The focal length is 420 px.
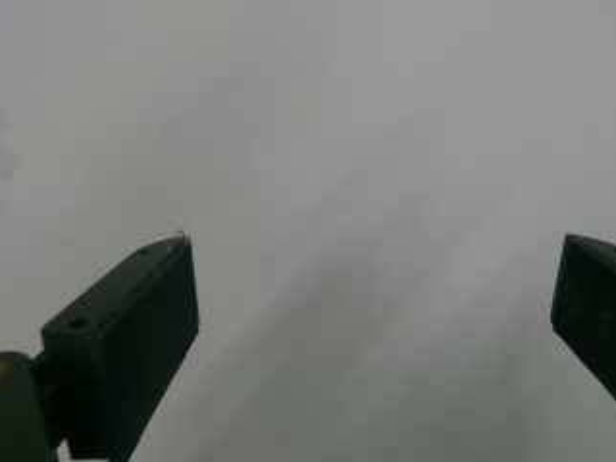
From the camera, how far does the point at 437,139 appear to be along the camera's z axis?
0.518ft

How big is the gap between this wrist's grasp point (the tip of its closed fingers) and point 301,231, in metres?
0.048

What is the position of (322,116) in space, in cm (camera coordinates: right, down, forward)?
(0.6, -4.6, 16.7)

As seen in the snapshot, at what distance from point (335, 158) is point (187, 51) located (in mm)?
84

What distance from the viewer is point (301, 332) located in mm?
146

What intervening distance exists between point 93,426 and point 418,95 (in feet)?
0.495

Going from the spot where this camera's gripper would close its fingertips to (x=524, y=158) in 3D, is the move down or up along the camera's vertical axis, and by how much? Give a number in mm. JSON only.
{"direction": "up", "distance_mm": 34}

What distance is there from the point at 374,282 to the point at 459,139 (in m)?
0.064

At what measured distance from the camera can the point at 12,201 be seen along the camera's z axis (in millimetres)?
177

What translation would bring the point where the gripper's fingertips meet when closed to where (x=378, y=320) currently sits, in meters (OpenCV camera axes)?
(0.009, 0.023, 0.031)

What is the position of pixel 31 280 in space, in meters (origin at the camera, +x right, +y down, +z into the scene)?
(-0.107, 0.019, 0.167)

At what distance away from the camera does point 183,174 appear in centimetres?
16.9

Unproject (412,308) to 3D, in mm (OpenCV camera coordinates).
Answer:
(36, 27, 143)

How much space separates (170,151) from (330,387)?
0.364 ft

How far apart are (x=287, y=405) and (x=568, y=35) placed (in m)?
0.178

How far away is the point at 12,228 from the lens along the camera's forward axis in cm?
17.4

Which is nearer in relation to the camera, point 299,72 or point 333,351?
point 333,351

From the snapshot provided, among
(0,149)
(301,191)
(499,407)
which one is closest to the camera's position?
(499,407)

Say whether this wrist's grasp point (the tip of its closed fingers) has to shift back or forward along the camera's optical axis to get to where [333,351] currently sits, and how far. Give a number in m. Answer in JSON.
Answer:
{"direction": "forward", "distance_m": 0.030}

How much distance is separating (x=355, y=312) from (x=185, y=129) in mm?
101

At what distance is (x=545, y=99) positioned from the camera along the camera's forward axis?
15.6 centimetres

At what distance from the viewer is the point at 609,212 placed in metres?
0.142

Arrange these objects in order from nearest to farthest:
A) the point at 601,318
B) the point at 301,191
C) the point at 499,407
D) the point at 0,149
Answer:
the point at 601,318 → the point at 499,407 → the point at 301,191 → the point at 0,149

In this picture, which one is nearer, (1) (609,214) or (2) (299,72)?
(1) (609,214)

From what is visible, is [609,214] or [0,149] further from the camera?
[0,149]

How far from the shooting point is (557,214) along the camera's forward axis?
145mm

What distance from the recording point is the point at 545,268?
141 millimetres
